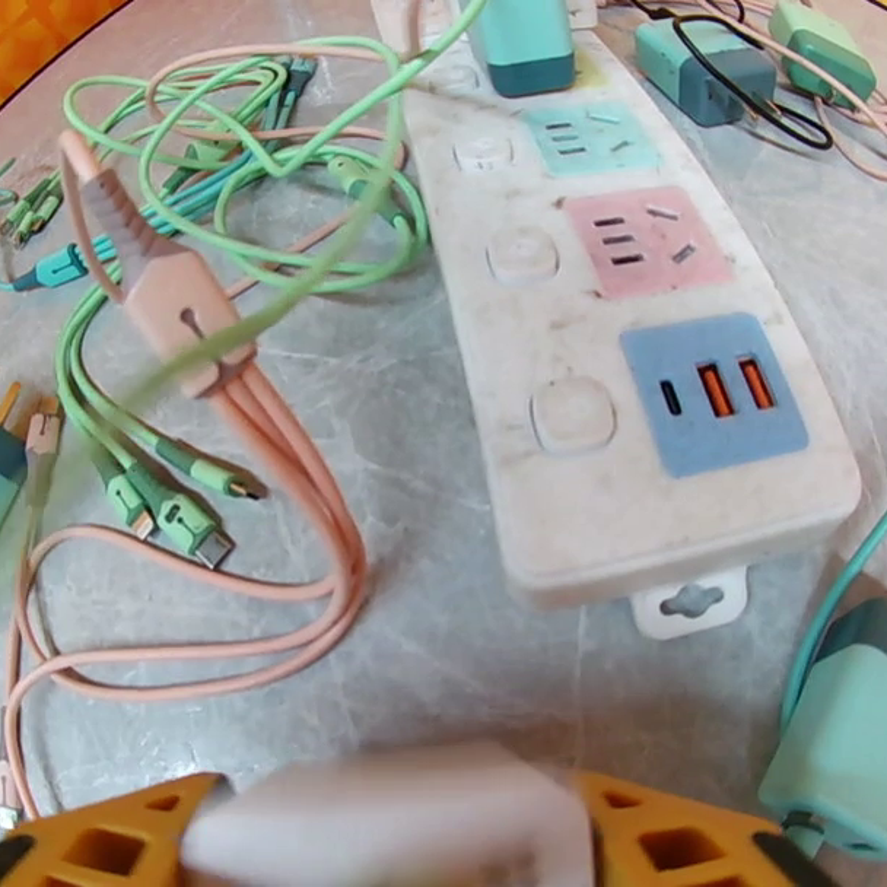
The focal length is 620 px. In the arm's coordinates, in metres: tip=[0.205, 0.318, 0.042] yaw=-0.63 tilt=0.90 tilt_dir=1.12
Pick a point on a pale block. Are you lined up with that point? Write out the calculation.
Pale block: pixel (387, 811)
Where the gripper would land if lowered straight down: (403, 783)
Gap right in the image ≈ 0.004 m
Gap up in the image ≈ -0.001 m
Image right, in the arm's axes = (cos(yaw), sin(yaw)) = (cos(-0.63), sin(-0.63)) = (0.808, -0.589)
Image up, in the arm's axes = (-sin(yaw), cos(yaw)) = (0.589, 0.808)
Move = gap right · image right + gap up · image up = 0.004 · (0.808, -0.589) + (-0.001) · (0.589, 0.808) = (0.003, -0.003) m
Goal = tip + move = (0.205, 0.318) + (0.003, -0.003) = (0.208, 0.315) m
Distance to move = √(0.003² + (-0.003)²) = 0.004 m
Lined up (within 0.02 m)? 0.004 < 0.02, so yes
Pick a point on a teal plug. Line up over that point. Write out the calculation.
Teal plug: pixel (524, 35)
Where the gripper would land if lowered straight down: (403, 783)
Gap right in the image ≈ 0.042 m
Gap up in the image ≈ 0.173 m
Image right, in the arm's axes = (cos(yaw), sin(yaw)) = (cos(-0.63), sin(-0.63)) = (0.808, -0.589)
Image up, in the arm's axes = (-sin(yaw), cos(yaw)) = (0.589, 0.808)
Move = gap right · image right + gap up · image up = 0.042 · (0.808, -0.589) + 0.173 · (0.589, 0.808) = (0.136, 0.115) m
Goal = tip + move = (0.205, 0.318) + (0.136, 0.115) = (0.341, 0.433) m
Distance to move = √(0.136² + 0.115²) = 0.178 m
Lined up already (within 0.02 m)? 0.178 ≥ 0.02, so no
